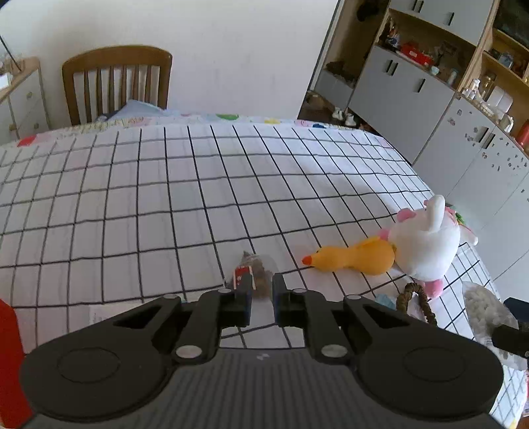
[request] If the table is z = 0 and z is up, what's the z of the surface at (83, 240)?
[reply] 0 cm
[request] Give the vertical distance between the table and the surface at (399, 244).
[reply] 4 cm
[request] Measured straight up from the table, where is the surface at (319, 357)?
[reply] 15 cm
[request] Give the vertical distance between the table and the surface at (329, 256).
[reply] 2 cm
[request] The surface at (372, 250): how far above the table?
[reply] 3 cm
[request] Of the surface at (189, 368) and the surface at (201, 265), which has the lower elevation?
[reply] the surface at (201, 265)
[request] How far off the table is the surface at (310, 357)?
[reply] 14 cm
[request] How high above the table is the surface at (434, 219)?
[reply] 9 cm
